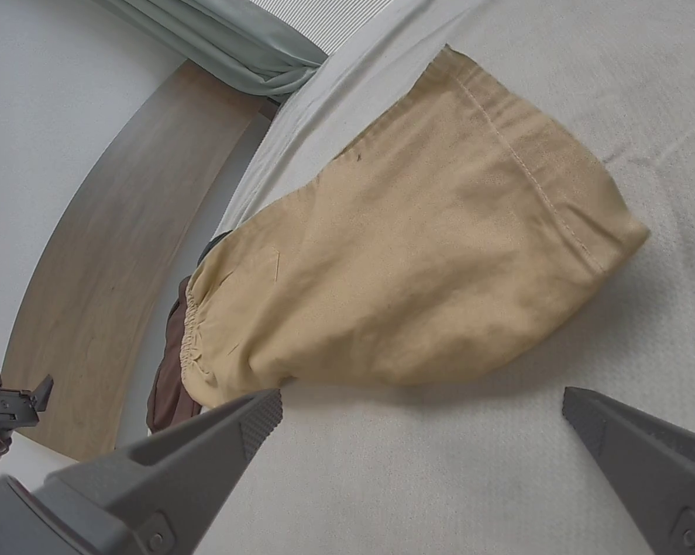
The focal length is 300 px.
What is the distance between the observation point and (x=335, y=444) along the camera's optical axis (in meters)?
0.171

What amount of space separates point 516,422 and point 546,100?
15.8cm

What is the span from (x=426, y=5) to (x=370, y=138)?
13.46 inches

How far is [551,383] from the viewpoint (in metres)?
0.086

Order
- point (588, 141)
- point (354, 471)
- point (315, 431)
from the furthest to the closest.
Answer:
point (315, 431) > point (354, 471) > point (588, 141)

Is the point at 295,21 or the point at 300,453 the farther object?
the point at 295,21

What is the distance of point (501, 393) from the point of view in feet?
0.331

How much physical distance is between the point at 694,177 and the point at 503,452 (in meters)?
0.120

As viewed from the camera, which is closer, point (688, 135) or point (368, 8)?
point (688, 135)

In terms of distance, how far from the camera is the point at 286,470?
0.669 ft

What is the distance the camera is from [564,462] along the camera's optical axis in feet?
0.239

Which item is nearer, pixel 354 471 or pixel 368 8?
pixel 354 471

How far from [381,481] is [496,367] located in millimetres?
85

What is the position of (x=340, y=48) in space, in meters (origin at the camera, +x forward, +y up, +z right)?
(0.951, 0.838, -0.067)

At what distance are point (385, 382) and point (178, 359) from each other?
1.523ft

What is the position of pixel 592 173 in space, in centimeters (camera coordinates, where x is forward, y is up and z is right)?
(7.1, 3.2, 7.6)

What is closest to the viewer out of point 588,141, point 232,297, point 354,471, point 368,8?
point 588,141

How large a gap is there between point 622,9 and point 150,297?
1143 millimetres

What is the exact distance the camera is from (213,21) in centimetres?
89.4

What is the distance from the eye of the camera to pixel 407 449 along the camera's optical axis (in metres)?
0.129

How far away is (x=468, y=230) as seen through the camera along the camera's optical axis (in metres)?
0.106

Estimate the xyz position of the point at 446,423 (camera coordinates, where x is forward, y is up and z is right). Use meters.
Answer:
(0.117, -0.062, 0.039)

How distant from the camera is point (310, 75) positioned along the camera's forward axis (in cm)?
106.9
